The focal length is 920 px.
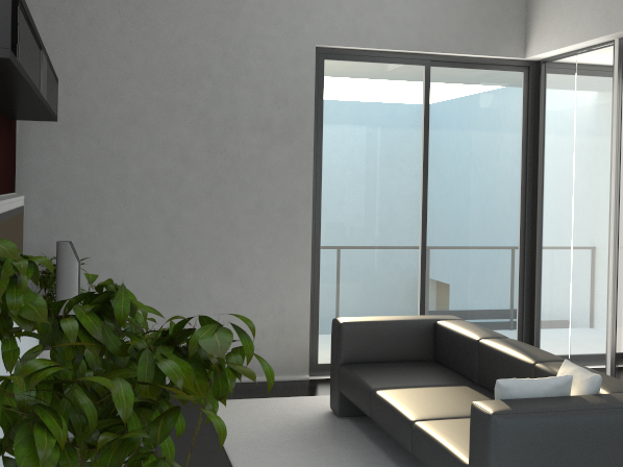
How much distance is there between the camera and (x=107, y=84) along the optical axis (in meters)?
7.08

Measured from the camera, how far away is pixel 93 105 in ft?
23.2

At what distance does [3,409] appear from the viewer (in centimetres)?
105

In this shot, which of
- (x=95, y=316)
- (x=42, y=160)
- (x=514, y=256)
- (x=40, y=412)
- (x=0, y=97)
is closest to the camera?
(x=40, y=412)

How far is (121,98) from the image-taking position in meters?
7.10

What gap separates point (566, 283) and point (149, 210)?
11.1ft

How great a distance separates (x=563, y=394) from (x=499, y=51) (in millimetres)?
4318

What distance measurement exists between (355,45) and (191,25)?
4.36 ft

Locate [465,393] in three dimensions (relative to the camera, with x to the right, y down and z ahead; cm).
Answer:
(89, 92, 533)

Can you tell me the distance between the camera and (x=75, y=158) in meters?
7.06

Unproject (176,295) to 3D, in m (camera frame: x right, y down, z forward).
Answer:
(-1.04, 0.48, 7.28)

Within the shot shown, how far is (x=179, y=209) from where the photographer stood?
7.25m

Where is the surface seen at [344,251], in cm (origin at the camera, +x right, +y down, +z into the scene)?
(27, 15, 767)

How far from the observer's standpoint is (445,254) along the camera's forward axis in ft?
25.9

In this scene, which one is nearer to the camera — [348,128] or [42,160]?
[42,160]

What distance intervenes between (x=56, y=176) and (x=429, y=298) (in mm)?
3189

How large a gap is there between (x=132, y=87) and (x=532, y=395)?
4262 millimetres

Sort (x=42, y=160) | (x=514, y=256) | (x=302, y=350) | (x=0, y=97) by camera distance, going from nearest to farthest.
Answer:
(x=0, y=97)
(x=42, y=160)
(x=302, y=350)
(x=514, y=256)

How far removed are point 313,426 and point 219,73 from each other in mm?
2871

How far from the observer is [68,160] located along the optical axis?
23.1 feet

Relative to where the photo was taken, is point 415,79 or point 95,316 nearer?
point 95,316

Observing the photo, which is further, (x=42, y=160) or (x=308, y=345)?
(x=308, y=345)

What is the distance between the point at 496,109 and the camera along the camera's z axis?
792 cm
